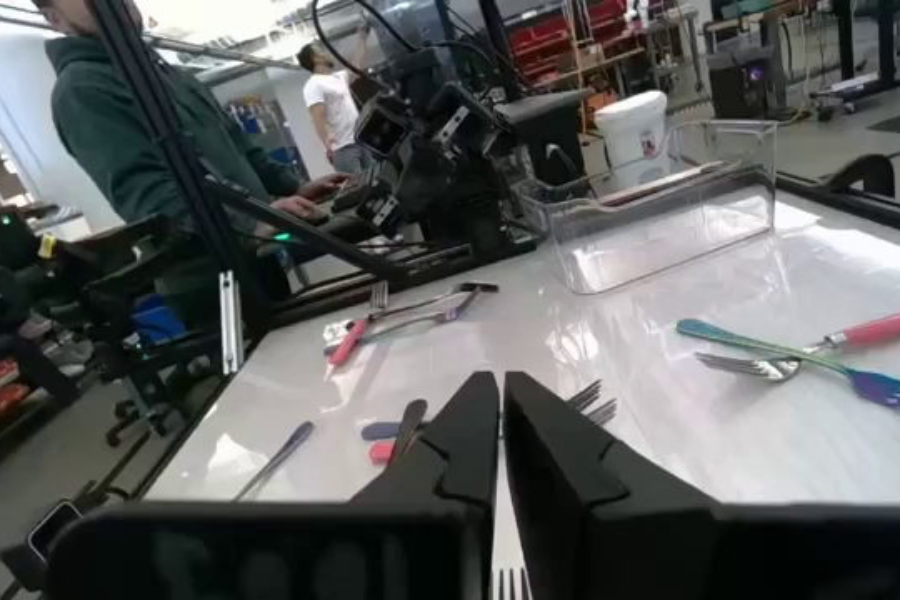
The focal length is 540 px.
Input: How far should I advance the hand so its fingertips are level with the blue-teal fork?
Output: 18.7 cm.
Input: left shift needed to align gripper with the blue-teal fork? Yes or no?
Output: No.
